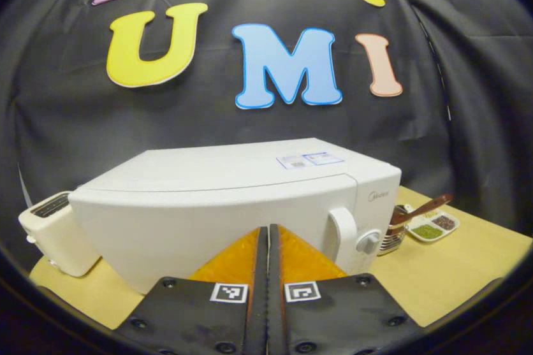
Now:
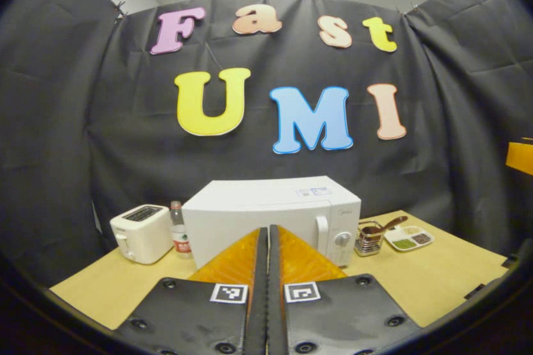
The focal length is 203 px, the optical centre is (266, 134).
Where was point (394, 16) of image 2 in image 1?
out of view
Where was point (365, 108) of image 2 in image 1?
[354, 58]
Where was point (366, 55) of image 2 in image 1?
[353, 5]
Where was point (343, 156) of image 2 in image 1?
[331, 114]
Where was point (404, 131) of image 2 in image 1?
[400, 89]
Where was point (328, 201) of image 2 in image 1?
[348, 177]
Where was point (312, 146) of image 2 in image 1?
[289, 99]
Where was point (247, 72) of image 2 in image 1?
[202, 7]
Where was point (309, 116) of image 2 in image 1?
[285, 60]
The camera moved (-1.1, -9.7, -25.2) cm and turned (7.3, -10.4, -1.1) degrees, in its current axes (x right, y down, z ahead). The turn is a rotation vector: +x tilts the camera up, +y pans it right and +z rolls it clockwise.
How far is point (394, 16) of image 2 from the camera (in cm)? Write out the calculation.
Match in image 1: out of view, so can't triangulate
Depth ≈ 99.3 cm
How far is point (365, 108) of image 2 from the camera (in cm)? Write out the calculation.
Match in image 1: (354, 58)
Lens distortion: too large to triangulate
Depth ≈ 89.5 cm
